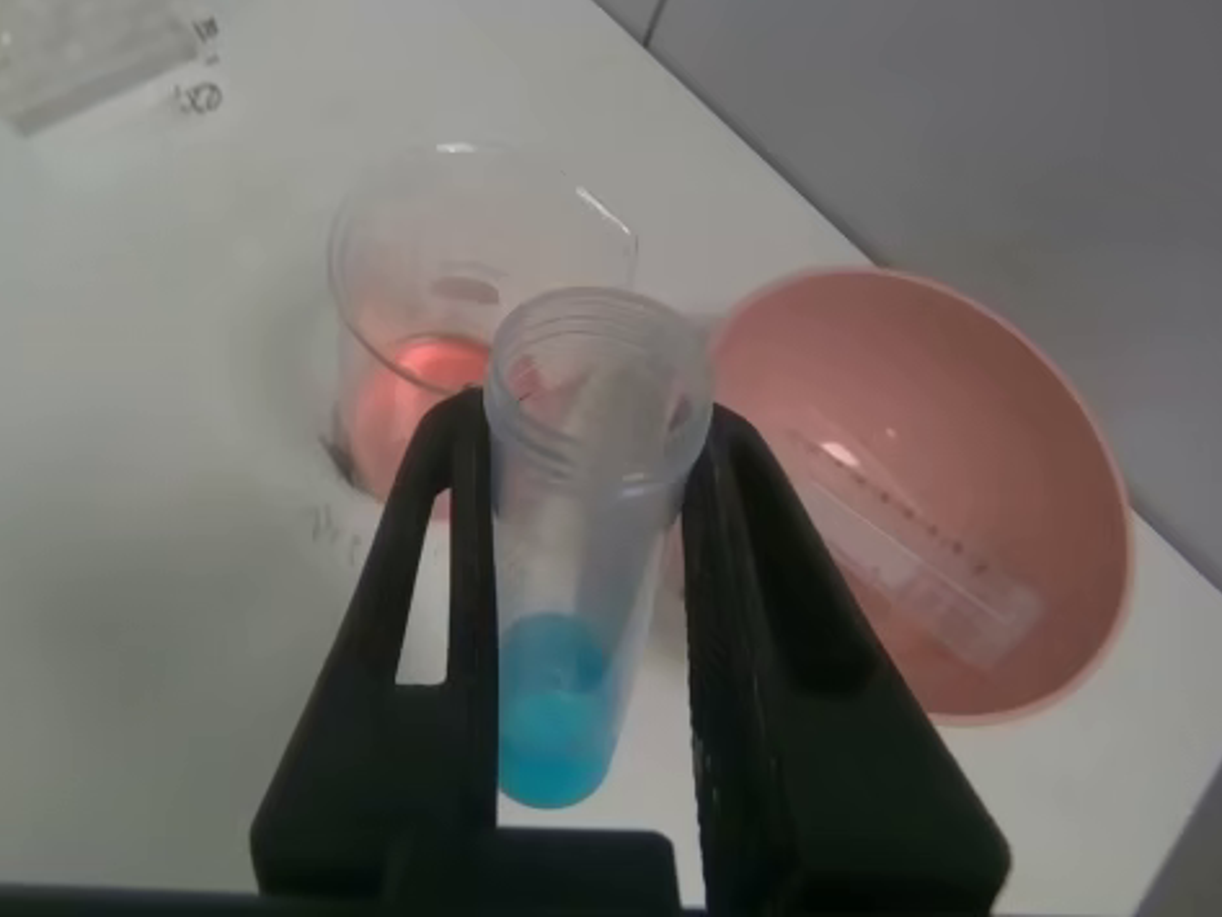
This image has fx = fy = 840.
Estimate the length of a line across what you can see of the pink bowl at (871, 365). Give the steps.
Actual size ≈ 14.7 cm
Edges: (816, 275), (1083, 674)
Size in the image = sqrt((1083 - 816)^2 + (674 - 275)^2) = 480 px
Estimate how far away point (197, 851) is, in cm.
24.6
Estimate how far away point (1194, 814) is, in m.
0.312
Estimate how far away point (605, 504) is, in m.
0.108
